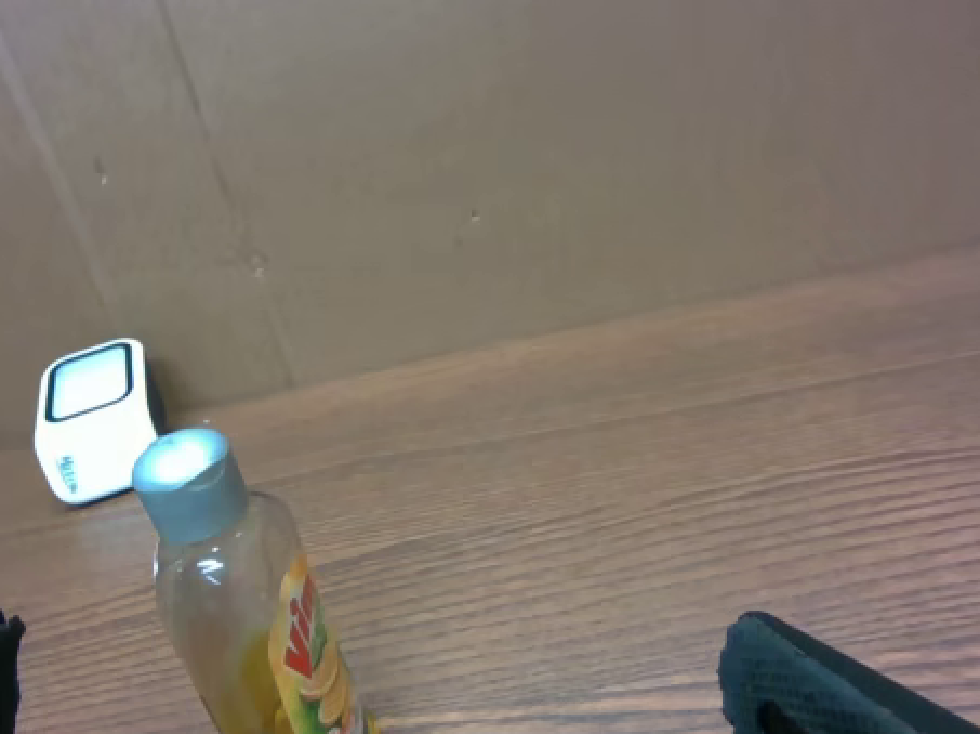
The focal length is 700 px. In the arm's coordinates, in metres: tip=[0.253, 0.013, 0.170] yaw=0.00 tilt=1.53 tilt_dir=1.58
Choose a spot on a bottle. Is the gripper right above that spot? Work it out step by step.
Bottle: at (252, 635)
Spot straight below the gripper: below the picture
Offset right in the picture: about -0.066 m
Offset up in the picture: about 0.093 m
Picture right, in the arm's axes = (cos(yaw), sin(yaw)) = (cos(0.00), sin(0.00)) = (1.000, 0.000)
Picture up, in the arm's axes = (-sin(yaw), cos(yaw)) = (0.000, 1.000)
Move = offset right * picture right + offset up * picture up = -0.066 * (1.000, 0.000) + 0.093 * (0.000, 1.000) = (-0.066, 0.093) m
New position = tip + move = (0.253, 0.013) + (-0.066, 0.093) = (0.187, 0.106) m
Length of the move = sqrt((-0.066)^2 + 0.093^2) = 0.114 m
Lined up (within 0.02 m)? 0.114 >= 0.02, so no
